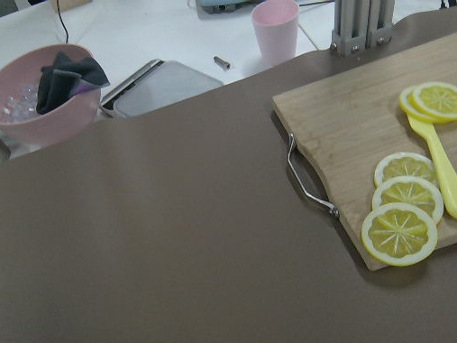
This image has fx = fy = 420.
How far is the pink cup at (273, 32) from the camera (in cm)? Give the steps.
True size ≈ 6.4 cm
Opposite edges: (255, 32), (297, 32)
Size in the image = 297 - 255 = 42 px
Depth = focal length × true size / size in the image = 420 × 6.4 / 42 = 64.0 cm
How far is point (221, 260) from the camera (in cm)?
40.3
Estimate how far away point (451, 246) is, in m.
0.362
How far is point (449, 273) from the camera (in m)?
0.349
